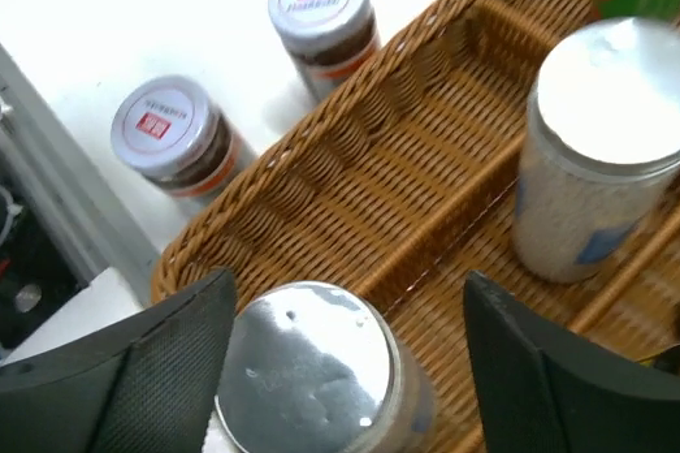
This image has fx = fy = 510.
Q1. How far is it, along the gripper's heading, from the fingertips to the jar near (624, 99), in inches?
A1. 2.3 in forward.

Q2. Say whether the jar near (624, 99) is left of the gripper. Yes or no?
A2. no

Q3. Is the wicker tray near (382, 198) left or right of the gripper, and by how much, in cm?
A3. Close to 1.4 cm right.

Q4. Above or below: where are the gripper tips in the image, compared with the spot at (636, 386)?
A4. In the image, the gripper tips are above the spot at (636, 386).

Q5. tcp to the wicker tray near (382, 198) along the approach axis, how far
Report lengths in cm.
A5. It's 14.6 cm.

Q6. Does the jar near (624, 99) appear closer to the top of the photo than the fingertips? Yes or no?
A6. Yes.

